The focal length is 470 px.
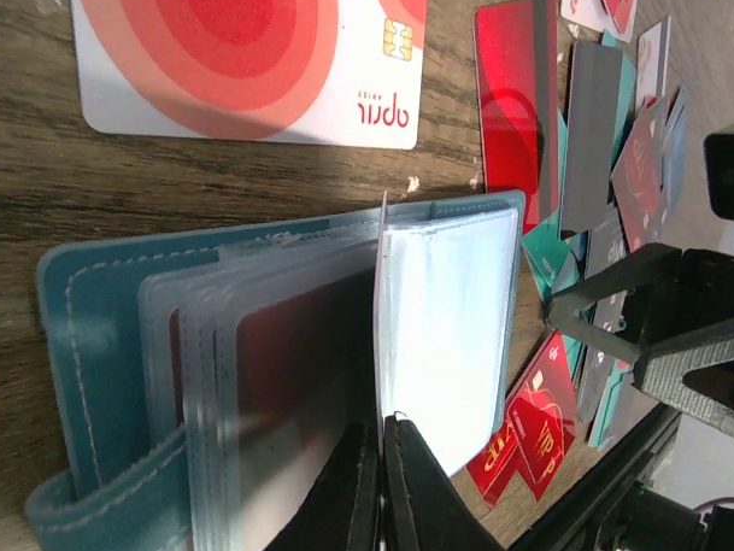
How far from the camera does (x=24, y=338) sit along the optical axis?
7.8 centimetres

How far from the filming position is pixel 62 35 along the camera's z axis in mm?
73

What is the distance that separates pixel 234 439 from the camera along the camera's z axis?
0.086m

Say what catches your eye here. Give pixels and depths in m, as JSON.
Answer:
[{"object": "red blot", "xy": [247, 56], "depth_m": 0.094}, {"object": "teal card holder", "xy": [98, 333], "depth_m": 0.081}]

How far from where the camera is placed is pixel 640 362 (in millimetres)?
165

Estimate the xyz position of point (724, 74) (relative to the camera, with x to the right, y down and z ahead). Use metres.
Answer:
(0.323, -0.182, 0.414)

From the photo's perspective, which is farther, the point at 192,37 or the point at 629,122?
the point at 629,122

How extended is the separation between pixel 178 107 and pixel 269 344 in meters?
0.047

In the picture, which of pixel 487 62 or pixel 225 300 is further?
pixel 487 62

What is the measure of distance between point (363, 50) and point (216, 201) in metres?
0.053

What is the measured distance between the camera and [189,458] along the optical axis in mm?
82

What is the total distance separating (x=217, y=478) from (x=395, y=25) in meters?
0.112

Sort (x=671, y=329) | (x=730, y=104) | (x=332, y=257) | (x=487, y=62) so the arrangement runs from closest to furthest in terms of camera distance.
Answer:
(x=332, y=257) → (x=487, y=62) → (x=671, y=329) → (x=730, y=104)

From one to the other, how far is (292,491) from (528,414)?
172mm

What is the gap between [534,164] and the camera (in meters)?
0.188

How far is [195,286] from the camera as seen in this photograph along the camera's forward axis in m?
0.079

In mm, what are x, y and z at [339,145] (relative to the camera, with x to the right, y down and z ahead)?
(-7, -32, 116)

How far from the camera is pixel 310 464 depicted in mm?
106
